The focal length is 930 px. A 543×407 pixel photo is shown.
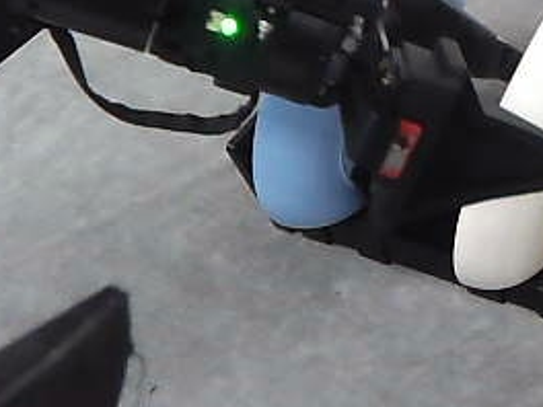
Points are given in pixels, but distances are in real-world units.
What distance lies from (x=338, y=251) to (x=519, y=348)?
14.7cm

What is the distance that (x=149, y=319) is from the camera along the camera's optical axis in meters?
0.635

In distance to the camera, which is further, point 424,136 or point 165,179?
point 165,179

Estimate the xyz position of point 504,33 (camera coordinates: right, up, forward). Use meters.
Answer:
(0.175, 0.127, 0.678)

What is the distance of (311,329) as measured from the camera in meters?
0.565

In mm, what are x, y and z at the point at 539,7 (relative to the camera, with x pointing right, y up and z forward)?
(203, 149, 681)

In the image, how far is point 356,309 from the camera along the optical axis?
0.561m

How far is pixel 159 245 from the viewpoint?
685 mm

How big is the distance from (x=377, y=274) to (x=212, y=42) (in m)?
0.279

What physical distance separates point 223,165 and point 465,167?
0.396 metres

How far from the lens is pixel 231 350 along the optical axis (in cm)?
58.3

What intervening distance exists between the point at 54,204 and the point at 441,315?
0.366 metres

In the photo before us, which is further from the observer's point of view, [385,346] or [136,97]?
[136,97]

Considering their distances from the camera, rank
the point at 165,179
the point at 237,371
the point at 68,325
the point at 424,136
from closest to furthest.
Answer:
the point at 68,325 < the point at 424,136 < the point at 237,371 < the point at 165,179

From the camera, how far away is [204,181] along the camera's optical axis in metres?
0.713

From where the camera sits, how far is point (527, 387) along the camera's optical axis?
477mm

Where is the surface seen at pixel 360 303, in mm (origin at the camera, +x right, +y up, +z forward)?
(53, -59, 563)

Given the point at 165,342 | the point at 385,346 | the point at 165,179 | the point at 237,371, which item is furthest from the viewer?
the point at 165,179

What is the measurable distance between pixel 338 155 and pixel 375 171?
6.67 inches

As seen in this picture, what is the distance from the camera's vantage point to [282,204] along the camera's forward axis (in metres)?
0.519

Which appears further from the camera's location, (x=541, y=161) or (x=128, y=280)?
(x=128, y=280)

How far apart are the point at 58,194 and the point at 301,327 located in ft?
0.961

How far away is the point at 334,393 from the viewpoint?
1.729 ft
